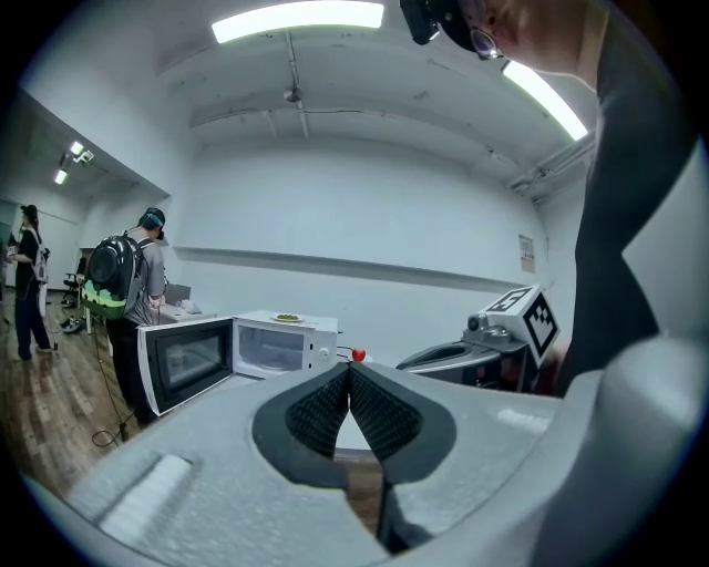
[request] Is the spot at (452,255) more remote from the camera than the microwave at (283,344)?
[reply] Yes.
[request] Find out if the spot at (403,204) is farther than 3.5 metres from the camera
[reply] No.
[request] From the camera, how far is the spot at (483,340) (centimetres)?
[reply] About 16.3 centimetres.
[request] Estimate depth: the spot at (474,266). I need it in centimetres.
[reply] About 179.2 centimetres.
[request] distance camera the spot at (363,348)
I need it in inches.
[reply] About 67.8 inches.
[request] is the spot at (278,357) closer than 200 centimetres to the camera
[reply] Yes.
